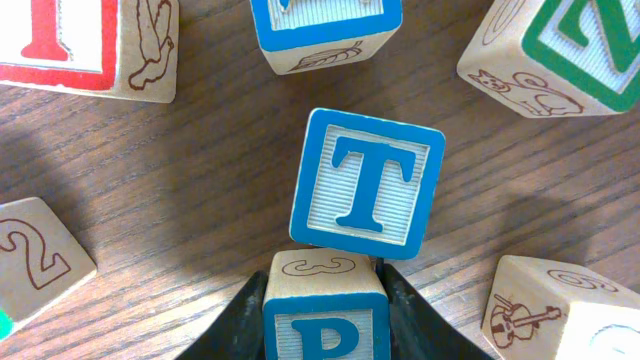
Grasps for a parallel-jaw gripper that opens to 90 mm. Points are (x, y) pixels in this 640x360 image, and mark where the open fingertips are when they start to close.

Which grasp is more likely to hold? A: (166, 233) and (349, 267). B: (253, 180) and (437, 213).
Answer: B

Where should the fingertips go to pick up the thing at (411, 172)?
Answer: [[259, 156], [441, 188]]

